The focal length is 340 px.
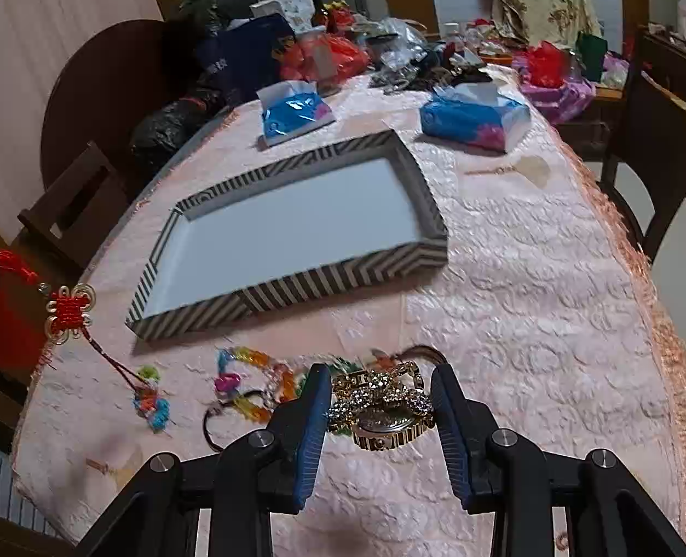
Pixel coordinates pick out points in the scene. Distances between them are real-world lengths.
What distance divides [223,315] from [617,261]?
36.3cm

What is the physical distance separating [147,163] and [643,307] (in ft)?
3.846

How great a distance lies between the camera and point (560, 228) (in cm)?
26.9

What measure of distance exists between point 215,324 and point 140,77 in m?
1.377

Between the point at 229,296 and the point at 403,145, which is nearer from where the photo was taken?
the point at 229,296

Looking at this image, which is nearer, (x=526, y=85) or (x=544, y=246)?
(x=544, y=246)

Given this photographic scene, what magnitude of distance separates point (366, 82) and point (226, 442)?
0.791m

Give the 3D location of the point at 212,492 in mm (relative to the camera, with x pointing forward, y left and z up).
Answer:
(64, 32, -50)

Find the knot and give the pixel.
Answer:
(69,308)

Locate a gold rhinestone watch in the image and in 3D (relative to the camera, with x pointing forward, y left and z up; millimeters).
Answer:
(388, 415), at (107, -15, -46)

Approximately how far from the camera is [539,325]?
0.217m

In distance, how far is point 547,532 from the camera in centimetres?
4.1

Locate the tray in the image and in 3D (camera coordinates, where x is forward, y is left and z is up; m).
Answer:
(317, 278), at (0.273, 0.020, 0.000)

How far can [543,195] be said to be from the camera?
306 millimetres

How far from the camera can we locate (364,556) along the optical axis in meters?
0.149

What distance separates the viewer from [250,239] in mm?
385

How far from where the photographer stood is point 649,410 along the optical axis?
0.466 ft

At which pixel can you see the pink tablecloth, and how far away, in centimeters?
(509, 283), 24.8 centimeters

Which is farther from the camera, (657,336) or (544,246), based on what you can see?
(544,246)

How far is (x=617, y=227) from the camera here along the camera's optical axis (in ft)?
0.812

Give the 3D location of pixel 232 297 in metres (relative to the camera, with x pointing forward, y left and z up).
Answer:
(0.279, 0.095, -0.016)
